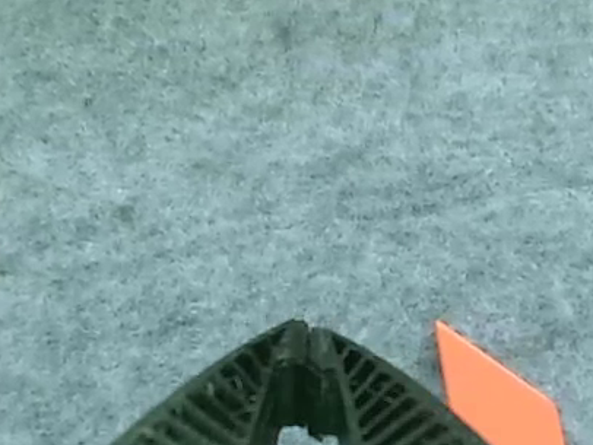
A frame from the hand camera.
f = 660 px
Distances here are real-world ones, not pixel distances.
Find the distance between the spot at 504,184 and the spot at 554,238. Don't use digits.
Twenty millimetres.
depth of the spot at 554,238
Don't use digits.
One hundred seventy-two millimetres.
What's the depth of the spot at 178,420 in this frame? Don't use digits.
Ninety-nine millimetres.
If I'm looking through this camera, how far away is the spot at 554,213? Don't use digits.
One hundred seventy-three millimetres.
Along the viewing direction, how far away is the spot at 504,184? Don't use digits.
One hundred seventy-seven millimetres.
